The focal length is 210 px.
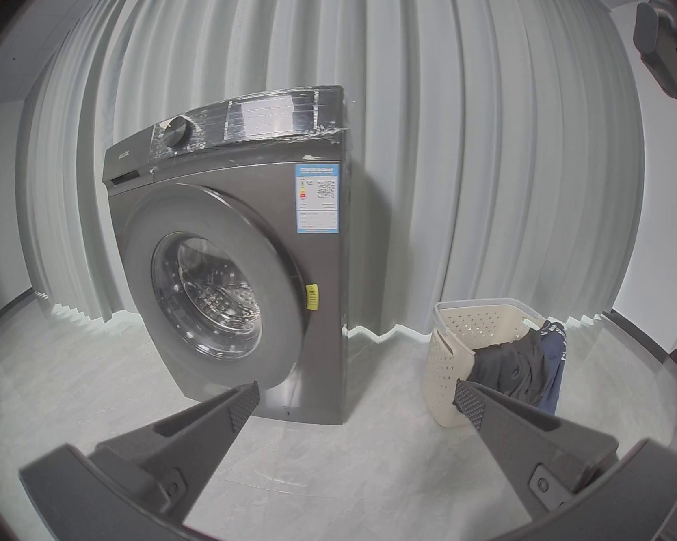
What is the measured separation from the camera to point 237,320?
507 mm

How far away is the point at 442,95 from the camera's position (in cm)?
62.6

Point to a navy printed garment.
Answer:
(556,361)

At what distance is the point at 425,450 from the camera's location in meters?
0.466

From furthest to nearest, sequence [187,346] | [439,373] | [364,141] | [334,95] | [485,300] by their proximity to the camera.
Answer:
[364,141]
[485,300]
[439,373]
[187,346]
[334,95]

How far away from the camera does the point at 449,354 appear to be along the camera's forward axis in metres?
0.484

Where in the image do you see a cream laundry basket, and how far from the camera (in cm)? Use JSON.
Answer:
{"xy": [471, 329], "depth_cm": 65.1}

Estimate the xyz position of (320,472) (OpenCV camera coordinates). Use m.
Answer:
(-0.059, 0.545, 0.429)

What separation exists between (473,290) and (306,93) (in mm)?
1067

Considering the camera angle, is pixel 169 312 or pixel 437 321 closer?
pixel 169 312

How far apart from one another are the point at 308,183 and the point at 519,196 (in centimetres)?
96.0

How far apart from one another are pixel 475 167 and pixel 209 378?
116.6cm

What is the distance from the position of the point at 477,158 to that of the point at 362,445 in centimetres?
112.3

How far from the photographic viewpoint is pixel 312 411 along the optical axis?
530 millimetres

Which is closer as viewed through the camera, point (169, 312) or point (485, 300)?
point (169, 312)

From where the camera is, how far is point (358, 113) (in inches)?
27.45

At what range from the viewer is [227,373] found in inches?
17.33

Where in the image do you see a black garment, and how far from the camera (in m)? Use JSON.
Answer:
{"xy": [510, 368], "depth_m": 0.363}

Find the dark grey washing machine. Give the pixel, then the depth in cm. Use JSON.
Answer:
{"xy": [239, 268], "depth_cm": 34.2}

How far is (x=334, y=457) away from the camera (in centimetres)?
47.2

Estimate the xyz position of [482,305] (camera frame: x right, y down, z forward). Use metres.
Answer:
(0.494, 0.119, 0.626)
